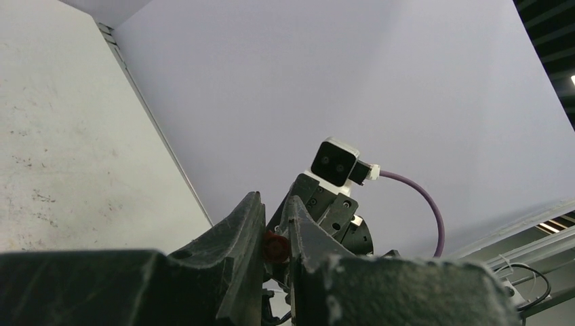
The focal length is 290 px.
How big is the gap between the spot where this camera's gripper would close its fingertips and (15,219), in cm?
40.2

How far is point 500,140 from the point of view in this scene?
2.320ft

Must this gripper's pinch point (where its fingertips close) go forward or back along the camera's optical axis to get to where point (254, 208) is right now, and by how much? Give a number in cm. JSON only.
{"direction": "back", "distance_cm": 3.4}

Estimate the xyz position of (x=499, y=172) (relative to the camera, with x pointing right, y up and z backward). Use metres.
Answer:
(0.526, -0.015, -0.715)

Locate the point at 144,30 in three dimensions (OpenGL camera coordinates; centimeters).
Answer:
(-40.0, 38.2, -81.9)

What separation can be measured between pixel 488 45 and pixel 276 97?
52.8 centimetres

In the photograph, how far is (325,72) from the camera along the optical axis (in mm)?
755

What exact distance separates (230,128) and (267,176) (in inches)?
6.65

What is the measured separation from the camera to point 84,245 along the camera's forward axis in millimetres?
428

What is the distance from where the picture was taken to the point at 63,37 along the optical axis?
0.610 metres

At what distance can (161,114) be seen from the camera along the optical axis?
83.3 cm

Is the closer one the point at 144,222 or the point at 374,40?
the point at 144,222

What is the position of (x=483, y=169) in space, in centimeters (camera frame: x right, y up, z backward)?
(49.0, -0.7, -71.9)

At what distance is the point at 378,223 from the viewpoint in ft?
2.551

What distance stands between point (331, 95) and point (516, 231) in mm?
551

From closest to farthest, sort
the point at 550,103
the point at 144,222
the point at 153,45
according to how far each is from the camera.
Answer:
the point at 144,222, the point at 550,103, the point at 153,45

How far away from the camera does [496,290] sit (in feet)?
0.104

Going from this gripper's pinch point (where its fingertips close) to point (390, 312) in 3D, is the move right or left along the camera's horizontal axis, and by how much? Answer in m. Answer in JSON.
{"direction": "right", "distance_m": 0.016}

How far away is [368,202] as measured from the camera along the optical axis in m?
0.777

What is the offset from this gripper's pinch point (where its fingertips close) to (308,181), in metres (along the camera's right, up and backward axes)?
(0.027, 0.002, -0.142)

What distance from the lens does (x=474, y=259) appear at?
0.721m

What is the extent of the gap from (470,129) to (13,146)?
0.895 meters

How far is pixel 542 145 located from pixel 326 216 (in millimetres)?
725

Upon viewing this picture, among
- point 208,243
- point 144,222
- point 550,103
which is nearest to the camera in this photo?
point 208,243

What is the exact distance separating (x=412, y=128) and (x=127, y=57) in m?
0.808

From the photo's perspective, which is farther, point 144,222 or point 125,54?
point 125,54

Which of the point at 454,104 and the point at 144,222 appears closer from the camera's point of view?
the point at 144,222
